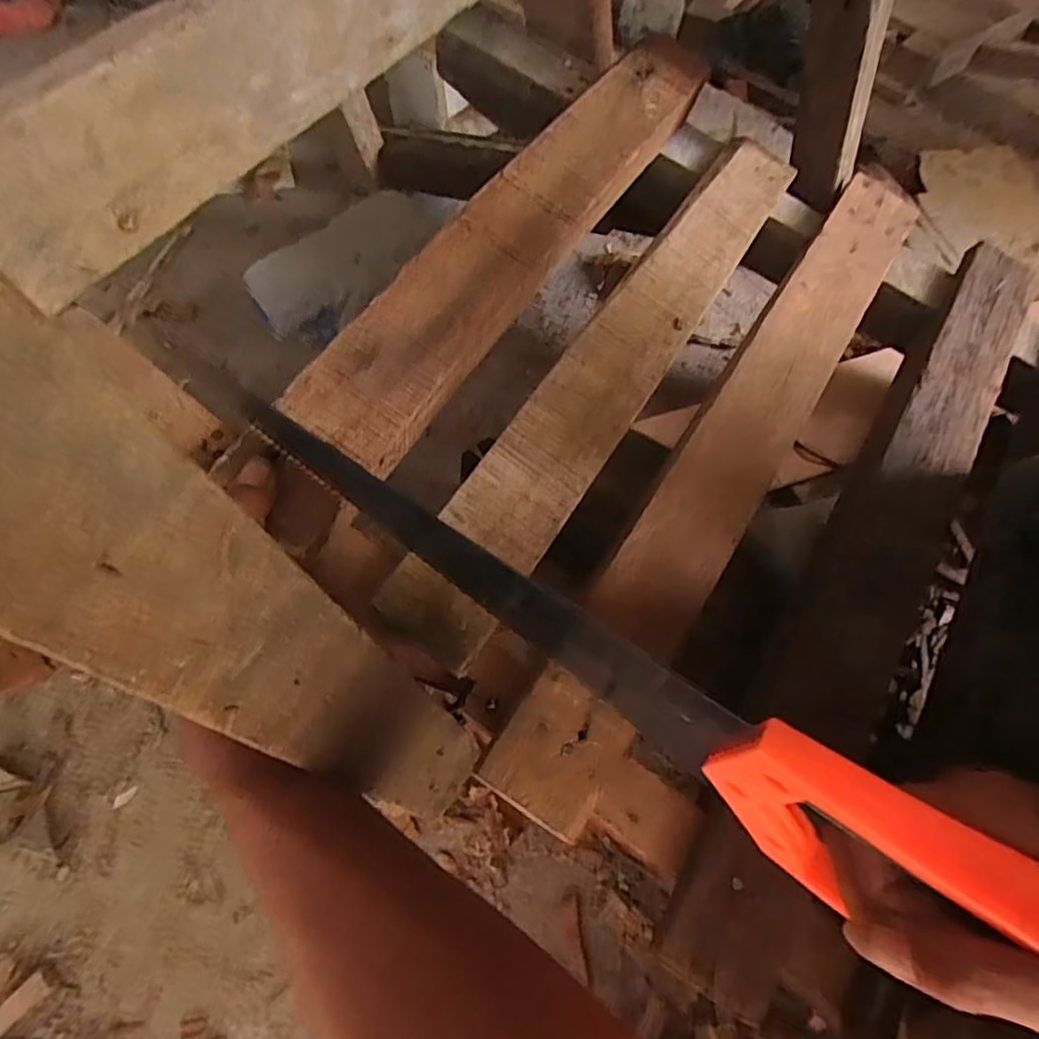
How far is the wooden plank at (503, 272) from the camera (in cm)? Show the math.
Opposite edges: (662, 41), (329, 440)
True size ≈ 32.1 cm
Size in pixels = √((662 − 329)² + (440 − 41)²) = 520 px
Focal length ≈ 610 px
Depth = focal length × true size ÷ size in pixels = 610 × 32.1 ÷ 520 = 37.7 cm
